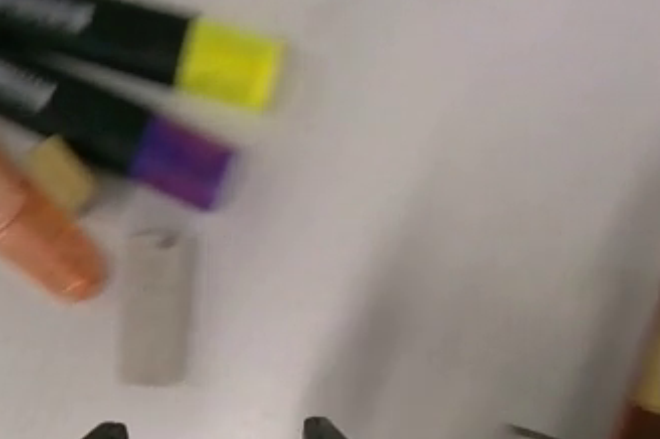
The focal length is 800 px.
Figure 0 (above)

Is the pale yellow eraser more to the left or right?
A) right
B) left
B)
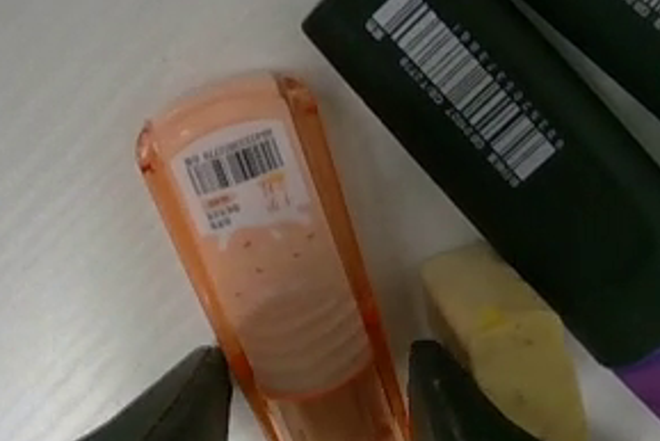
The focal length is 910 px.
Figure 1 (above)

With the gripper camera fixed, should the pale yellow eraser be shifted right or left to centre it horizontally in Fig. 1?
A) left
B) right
A)
